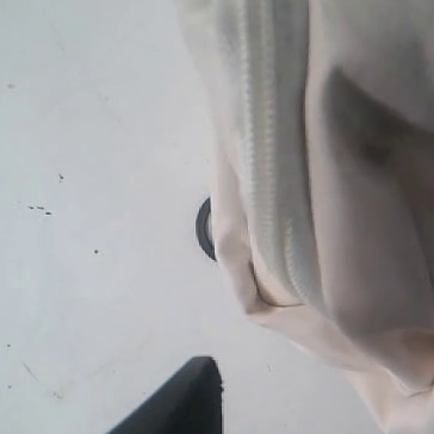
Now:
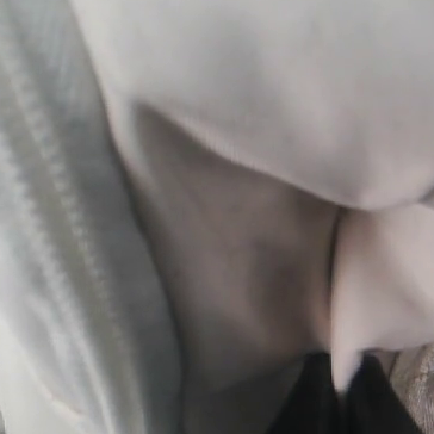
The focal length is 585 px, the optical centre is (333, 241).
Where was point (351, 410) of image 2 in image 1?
on the gripper
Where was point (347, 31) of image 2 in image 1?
out of view
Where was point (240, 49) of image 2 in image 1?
out of view
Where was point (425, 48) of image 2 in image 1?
out of view
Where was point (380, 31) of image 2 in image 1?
out of view
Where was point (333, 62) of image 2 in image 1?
out of view
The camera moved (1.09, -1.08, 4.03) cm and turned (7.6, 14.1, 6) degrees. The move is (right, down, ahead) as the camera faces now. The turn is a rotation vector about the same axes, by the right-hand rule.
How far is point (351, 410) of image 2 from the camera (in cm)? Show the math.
Same point in image 1: it moves with the camera, so can't triangulate
Estimated depth ≈ 9.5 cm
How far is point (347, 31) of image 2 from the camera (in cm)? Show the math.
Same point in image 1: out of view, so can't triangulate
Estimated depth ≈ 9.0 cm
